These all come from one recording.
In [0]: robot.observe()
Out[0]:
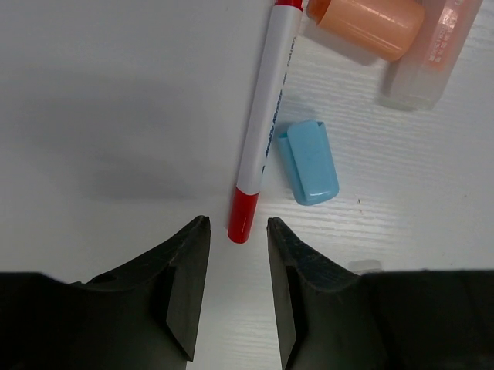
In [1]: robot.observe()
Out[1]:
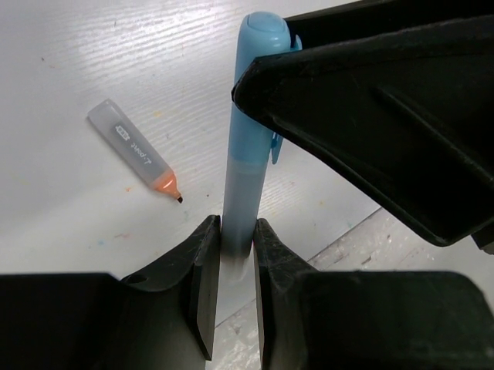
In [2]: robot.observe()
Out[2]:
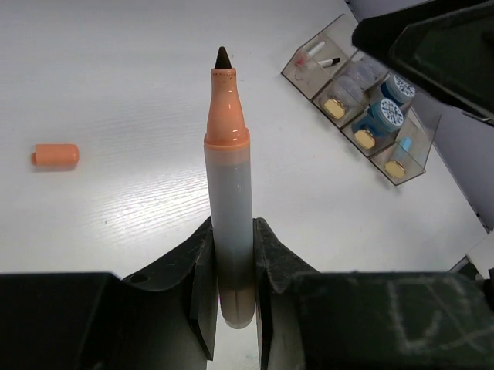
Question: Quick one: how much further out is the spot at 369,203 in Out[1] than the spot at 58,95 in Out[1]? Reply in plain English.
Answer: 164 mm, approximately.

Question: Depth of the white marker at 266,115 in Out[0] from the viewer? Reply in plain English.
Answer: It's roughly 144 mm from the lens.

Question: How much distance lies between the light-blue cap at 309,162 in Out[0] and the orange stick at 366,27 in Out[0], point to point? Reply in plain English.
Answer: Approximately 60 mm.

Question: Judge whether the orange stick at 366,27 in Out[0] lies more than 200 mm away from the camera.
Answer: Nope.

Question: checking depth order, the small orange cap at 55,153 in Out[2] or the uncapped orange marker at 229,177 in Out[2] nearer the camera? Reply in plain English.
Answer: The uncapped orange marker is in front.

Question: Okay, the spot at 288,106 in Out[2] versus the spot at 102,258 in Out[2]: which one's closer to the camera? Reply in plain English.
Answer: Looks like the spot at 102,258 in Out[2].

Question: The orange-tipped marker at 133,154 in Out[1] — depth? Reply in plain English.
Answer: The camera is 249 mm from the orange-tipped marker at 133,154 in Out[1].

